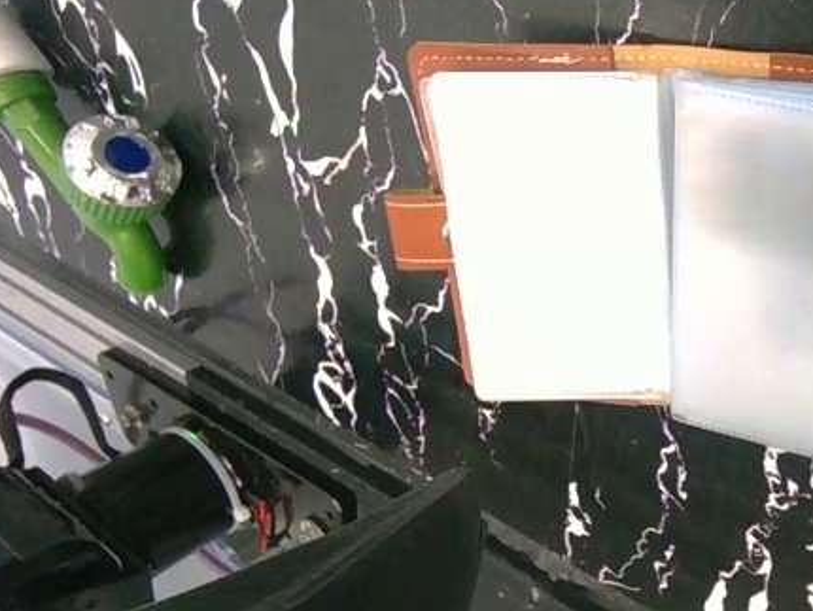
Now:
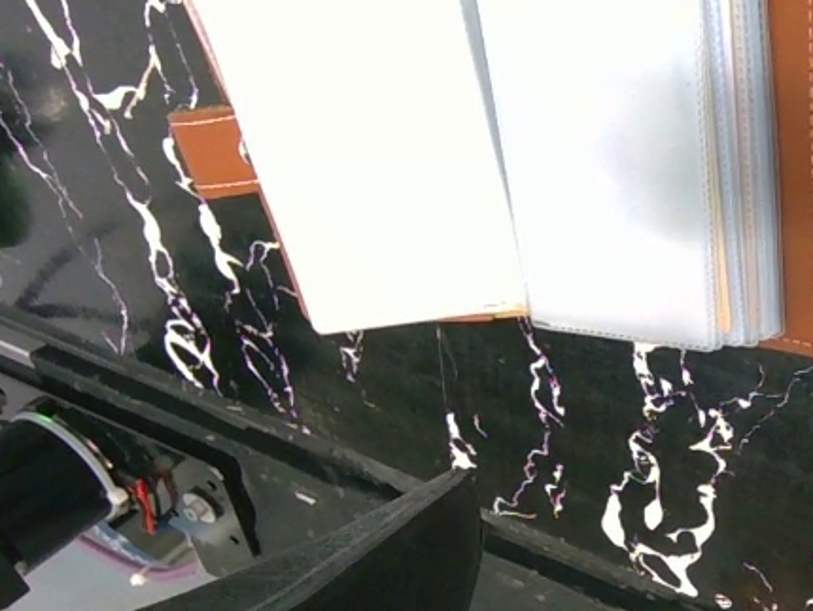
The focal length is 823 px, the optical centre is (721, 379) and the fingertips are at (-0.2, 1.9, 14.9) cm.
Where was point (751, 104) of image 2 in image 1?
out of view
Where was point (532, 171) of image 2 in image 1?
[698, 281]
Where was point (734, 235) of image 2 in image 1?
out of view
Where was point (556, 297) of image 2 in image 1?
[699, 395]
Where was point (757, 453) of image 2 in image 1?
out of view
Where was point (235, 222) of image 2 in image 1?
[407, 285]
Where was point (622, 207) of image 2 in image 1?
[778, 325]
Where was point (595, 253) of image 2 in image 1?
[747, 361]
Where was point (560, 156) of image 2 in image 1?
[728, 272]
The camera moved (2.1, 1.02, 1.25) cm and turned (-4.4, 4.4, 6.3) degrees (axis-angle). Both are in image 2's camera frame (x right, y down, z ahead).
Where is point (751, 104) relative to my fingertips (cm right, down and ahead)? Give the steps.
Match in image 1: out of view, so can't triangulate
Estimated depth ≈ 17.3 cm
Right of the camera = (x − centre x) × depth ÷ focal length = (751 − 721) × 17.3 ÷ 823 = 0.6 cm
Down from the camera = (y − centre y) × depth ÷ focal length = (104 − 379) × 17.3 ÷ 823 = -5.8 cm
From the fingertips = (right, down, depth) − fingertips = (0.6, -5.8, 17.3) − (-0.2, 1.9, 14.9) = (0.8, -7.7, 2.4) cm
Between the fingers? no
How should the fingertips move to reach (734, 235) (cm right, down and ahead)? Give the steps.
Match in image 1: out of view, so can't triangulate
Estimated depth ≈ 19.1 cm
Right of the camera = (x − centre x) × depth ÷ focal length = (734 − 721) × 19.1 ÷ 823 = 0.3 cm
Down from the camera = (y − centre y) × depth ÷ focal length = (235 − 379) × 19.1 ÷ 823 = -3.3 cm
From the fingertips = (right, down, depth) − fingertips = (0.3, -3.3, 19.1) − (-0.2, 1.9, 14.9) = (0.5, -5.2, 4.2) cm
Between the fingers? no
